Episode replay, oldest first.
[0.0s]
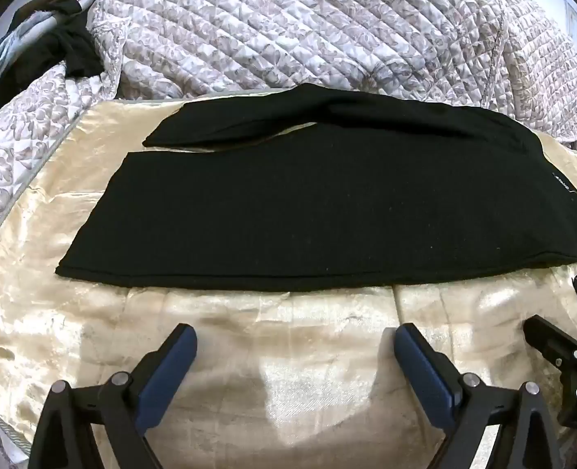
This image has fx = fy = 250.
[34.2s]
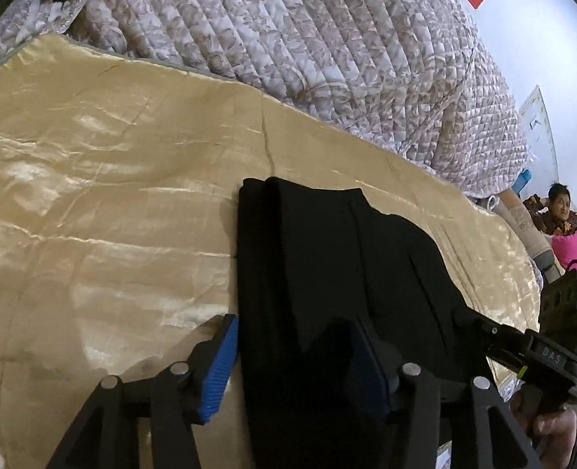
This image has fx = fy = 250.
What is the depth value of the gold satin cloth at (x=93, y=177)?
0.136m
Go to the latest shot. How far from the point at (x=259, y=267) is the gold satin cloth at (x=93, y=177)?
0.139m
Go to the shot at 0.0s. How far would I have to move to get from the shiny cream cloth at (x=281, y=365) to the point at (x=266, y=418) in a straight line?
0.025m
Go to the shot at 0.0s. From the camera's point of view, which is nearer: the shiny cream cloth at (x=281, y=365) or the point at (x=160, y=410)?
the point at (x=160, y=410)
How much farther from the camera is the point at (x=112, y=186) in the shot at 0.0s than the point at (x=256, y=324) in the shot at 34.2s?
0.081m
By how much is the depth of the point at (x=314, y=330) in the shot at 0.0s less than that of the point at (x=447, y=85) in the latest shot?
0.293m
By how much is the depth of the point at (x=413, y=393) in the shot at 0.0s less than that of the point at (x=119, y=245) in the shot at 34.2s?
0.032m
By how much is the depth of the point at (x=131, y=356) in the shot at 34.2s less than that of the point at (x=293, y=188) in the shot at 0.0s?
0.093m
